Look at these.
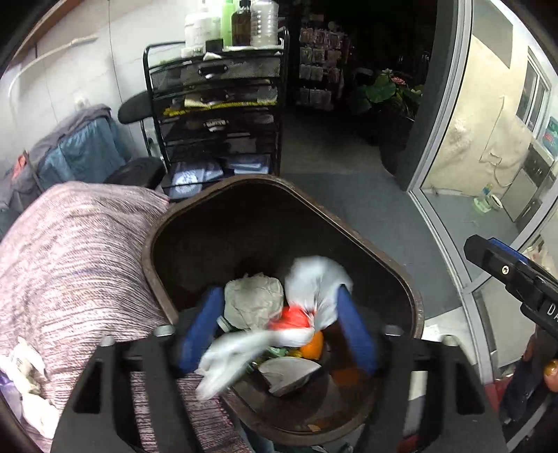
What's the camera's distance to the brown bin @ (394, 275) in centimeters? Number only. 20.6
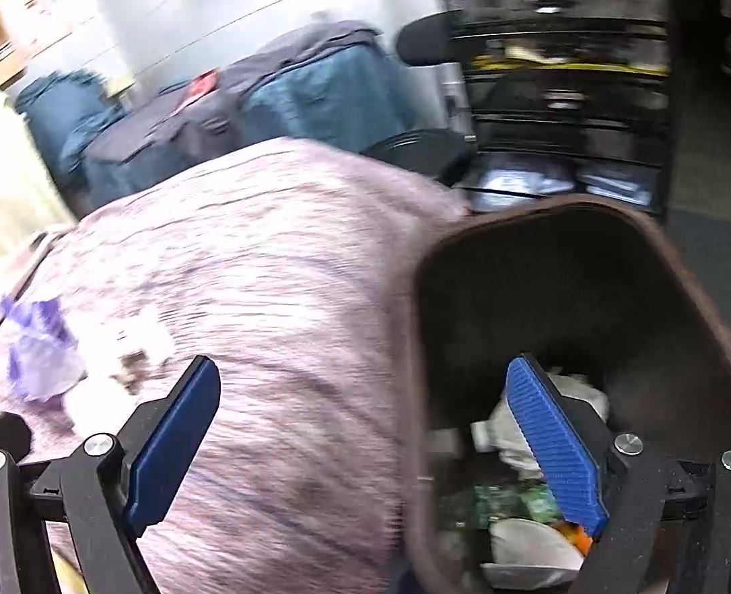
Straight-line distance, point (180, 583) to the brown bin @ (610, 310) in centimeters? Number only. 39.5
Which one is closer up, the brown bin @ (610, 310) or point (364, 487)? point (364, 487)
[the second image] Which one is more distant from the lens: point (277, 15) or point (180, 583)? point (277, 15)
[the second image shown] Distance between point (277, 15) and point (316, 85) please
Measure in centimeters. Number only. 71.5
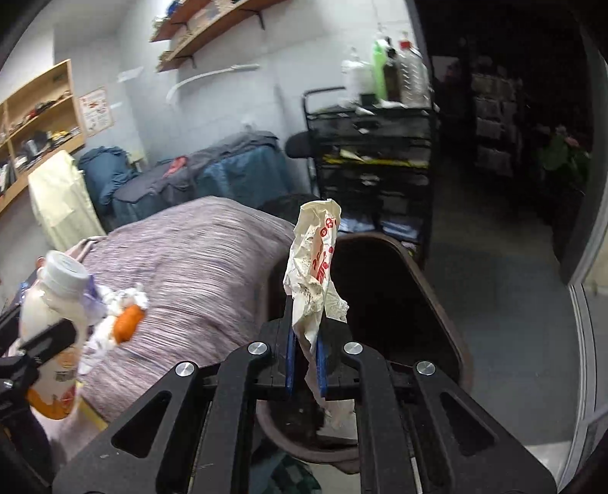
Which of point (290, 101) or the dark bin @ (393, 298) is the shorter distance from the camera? dark bin @ (393, 298)
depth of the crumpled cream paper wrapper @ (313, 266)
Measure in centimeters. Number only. 9.4
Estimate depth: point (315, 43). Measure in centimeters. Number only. 79.5
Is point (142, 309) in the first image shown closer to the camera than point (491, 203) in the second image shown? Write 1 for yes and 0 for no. 1
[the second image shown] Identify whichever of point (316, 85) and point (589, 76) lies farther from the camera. point (316, 85)
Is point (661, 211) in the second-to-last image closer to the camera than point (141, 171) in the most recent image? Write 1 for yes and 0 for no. 1
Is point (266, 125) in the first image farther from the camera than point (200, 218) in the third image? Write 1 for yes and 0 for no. 1
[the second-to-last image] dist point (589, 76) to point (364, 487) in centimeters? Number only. 57.7
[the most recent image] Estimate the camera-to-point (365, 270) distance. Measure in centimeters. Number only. 39.1
